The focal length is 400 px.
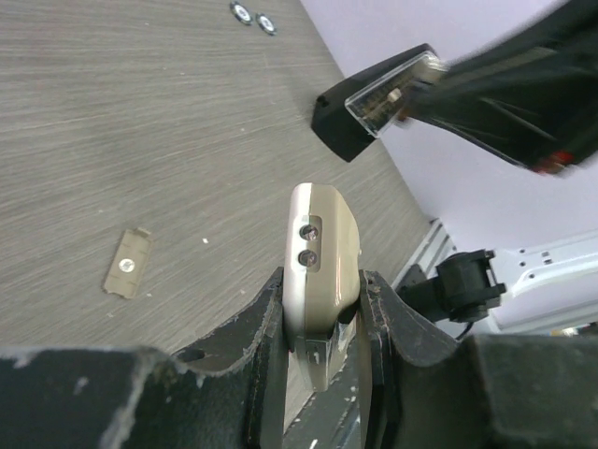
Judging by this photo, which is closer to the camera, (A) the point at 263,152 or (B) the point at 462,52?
(A) the point at 263,152

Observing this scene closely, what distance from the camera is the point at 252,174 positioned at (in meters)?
0.490

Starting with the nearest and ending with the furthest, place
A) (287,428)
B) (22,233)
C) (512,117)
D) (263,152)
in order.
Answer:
(512,117) → (22,233) → (287,428) → (263,152)

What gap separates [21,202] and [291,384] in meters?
0.277

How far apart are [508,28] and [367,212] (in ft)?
1.332

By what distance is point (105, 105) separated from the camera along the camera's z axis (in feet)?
1.260

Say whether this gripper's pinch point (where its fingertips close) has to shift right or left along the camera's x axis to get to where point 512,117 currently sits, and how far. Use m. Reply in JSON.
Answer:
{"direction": "right", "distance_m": 0.102}

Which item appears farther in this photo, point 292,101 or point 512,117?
point 292,101

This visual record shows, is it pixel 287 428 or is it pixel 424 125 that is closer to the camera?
pixel 287 428

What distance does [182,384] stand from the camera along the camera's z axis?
44mm

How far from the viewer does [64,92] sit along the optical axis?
0.362m

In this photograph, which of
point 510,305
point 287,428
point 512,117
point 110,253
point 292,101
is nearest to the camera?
point 512,117

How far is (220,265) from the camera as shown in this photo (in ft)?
1.321

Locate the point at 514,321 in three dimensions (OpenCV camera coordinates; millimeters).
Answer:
(467, 210, 830)

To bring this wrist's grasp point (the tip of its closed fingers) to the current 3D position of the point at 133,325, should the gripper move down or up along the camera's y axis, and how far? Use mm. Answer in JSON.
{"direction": "down", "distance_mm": 58}

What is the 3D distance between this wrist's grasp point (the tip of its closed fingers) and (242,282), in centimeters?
27.5

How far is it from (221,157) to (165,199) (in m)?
0.098

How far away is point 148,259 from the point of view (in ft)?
1.155

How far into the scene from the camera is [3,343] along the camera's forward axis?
0.864 feet

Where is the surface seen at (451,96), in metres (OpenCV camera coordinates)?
(0.077, -0.064, 0.196)

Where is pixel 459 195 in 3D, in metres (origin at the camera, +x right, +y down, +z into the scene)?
(0.333, -0.059, 0.809)

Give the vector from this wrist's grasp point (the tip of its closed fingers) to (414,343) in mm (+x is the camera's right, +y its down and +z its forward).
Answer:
(12, 5, -72)

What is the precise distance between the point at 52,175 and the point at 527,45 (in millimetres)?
335

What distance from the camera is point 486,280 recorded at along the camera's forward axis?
0.499 m

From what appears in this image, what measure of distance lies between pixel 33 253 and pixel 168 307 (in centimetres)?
10.4

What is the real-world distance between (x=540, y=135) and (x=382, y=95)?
1.325 feet

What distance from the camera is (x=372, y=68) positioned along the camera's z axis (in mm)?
608
